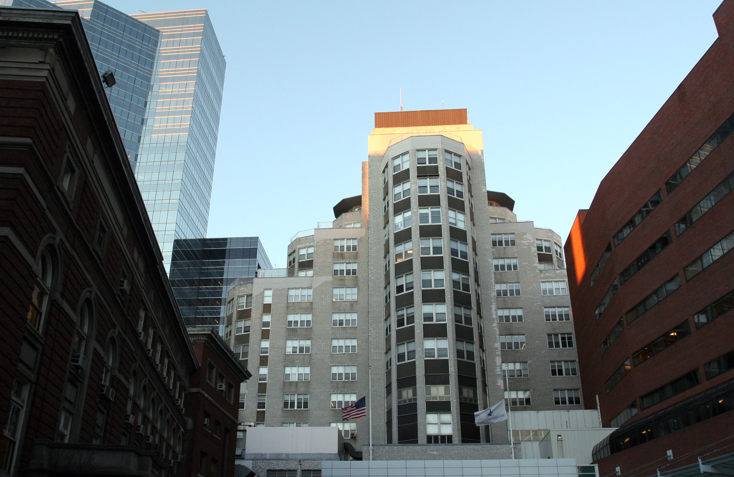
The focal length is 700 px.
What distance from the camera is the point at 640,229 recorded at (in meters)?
52.5

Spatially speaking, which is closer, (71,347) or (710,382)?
(71,347)

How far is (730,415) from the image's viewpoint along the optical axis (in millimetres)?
37838

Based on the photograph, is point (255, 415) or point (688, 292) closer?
point (688, 292)

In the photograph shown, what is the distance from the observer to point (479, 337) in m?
67.4

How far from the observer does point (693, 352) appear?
44.1 metres

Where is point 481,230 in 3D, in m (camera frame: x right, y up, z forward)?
(12.25, 0.83, 74.87)

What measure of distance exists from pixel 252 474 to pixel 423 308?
21.6 m

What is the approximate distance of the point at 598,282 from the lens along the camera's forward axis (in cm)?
6264

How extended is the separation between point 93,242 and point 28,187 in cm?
735

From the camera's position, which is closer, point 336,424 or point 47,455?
point 47,455

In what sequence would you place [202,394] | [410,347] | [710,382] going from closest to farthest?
1. [710,382]
2. [202,394]
3. [410,347]

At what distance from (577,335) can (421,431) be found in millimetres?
22480

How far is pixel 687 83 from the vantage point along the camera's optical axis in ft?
153

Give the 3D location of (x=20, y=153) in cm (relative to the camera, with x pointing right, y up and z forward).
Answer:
(-1093, 268, 2169)

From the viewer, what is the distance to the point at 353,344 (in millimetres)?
78330

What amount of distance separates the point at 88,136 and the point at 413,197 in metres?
46.7

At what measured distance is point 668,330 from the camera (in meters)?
47.5

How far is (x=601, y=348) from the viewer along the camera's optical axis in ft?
203

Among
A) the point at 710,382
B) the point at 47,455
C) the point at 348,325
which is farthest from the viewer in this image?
the point at 348,325

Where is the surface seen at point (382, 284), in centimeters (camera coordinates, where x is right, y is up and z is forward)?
(169, -484, 7361)

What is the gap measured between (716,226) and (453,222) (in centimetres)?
3075

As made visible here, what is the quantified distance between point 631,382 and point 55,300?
142 ft
